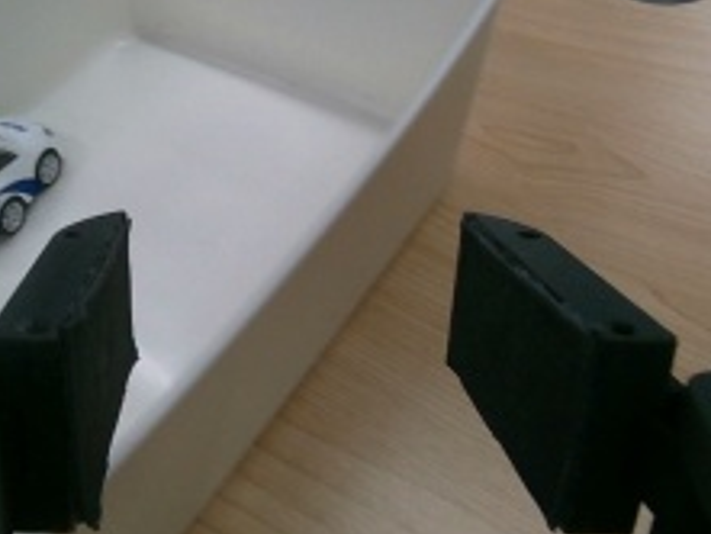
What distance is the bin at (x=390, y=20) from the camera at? 26.3 cm
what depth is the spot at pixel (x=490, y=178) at 28.0 cm
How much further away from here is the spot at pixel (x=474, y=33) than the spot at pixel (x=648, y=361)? 10.9 cm
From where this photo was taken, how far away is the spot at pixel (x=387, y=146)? 16.1 cm
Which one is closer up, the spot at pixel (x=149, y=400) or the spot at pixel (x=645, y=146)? the spot at pixel (x=149, y=400)
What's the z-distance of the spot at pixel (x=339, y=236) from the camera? 16.3 cm
